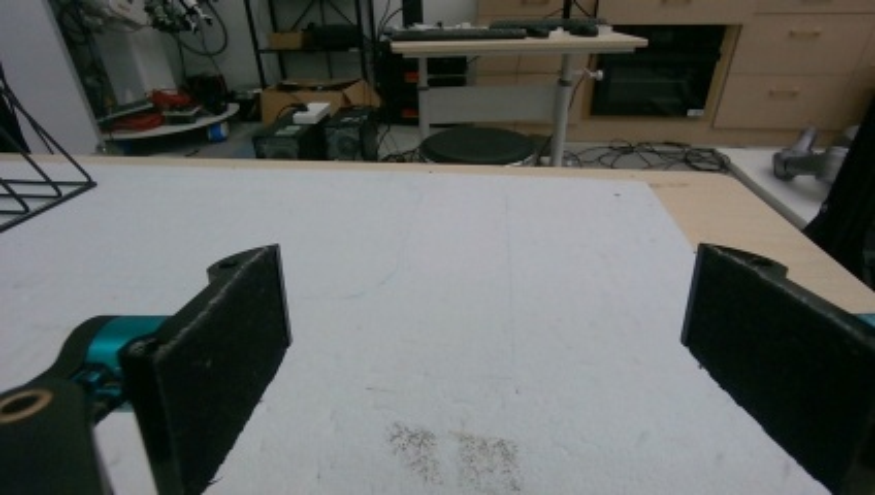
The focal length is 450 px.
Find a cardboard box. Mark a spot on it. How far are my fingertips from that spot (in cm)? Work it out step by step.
Where the fingertips would meet: pixel (473, 280), depth ≈ 11.2 cm
Cardboard box: pixel (341, 93), depth ≈ 248.6 cm
Ahead = object depth - fingertip depth = 248.6 - 11.2 = 237.4 cm
Right of the fingertips ≈ -54.0 cm
Down from the fingertips ≈ -86.5 cm
Straight-line distance = √(ahead² + right² + down²) = √(237.4² + (-54.0)² + (-86.5)²) = 258.4 cm
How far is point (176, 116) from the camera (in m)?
2.554
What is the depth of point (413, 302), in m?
0.257
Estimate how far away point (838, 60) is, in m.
2.173
